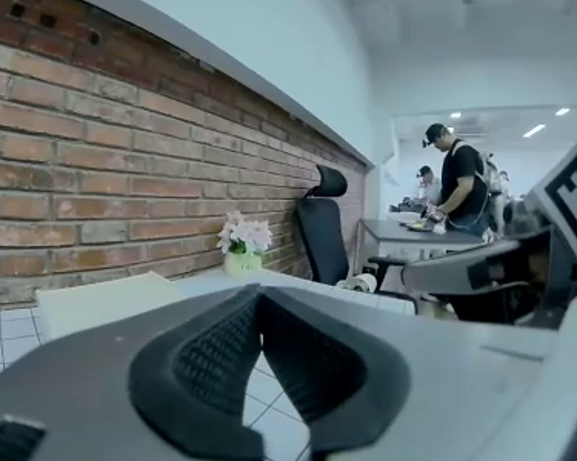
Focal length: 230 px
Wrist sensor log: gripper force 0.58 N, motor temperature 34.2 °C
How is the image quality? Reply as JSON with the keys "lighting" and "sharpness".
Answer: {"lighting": "bright", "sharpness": "somewhat soft"}
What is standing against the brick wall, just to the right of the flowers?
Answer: It is a black office chair with a headrest.
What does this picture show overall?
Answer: A wide-angle view past a dark gripper shows a bright room with a brick wall, a white table, an office chair and people working in the background.
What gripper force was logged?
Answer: The logged gripper force was 0.58 N.
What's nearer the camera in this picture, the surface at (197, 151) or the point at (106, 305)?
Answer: The point at (106, 305)
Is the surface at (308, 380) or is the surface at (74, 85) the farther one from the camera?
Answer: The surface at (74, 85)
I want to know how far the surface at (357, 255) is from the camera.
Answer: 2.832 meters
